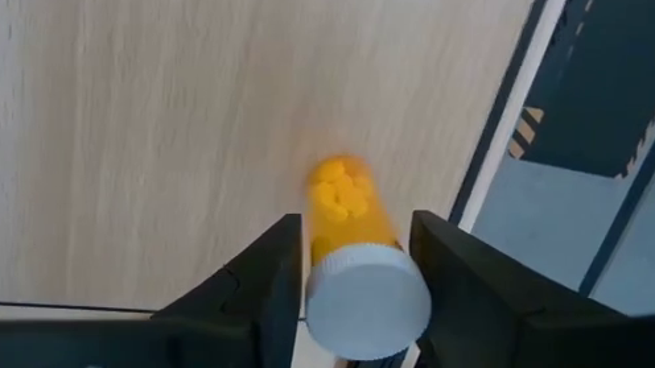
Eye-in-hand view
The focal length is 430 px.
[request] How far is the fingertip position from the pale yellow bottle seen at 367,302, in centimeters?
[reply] 3.0 cm.
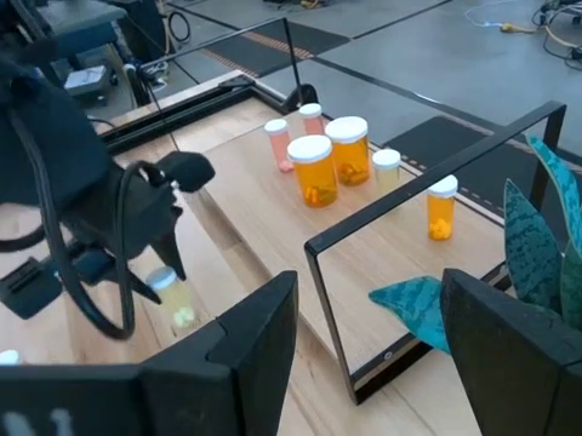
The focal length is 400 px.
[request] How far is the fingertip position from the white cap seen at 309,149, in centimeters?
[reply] 29.9 cm.
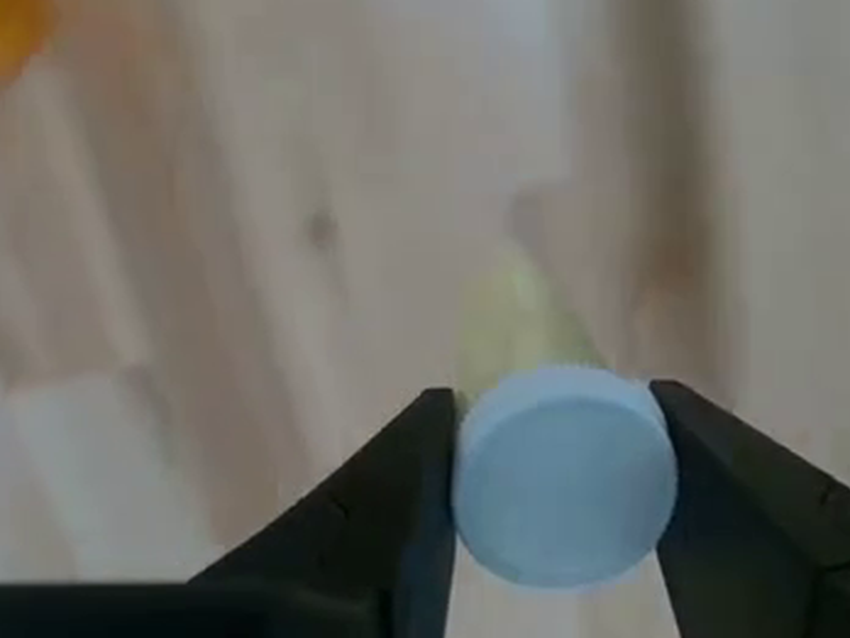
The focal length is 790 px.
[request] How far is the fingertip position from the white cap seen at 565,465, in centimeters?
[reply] 2.4 cm.
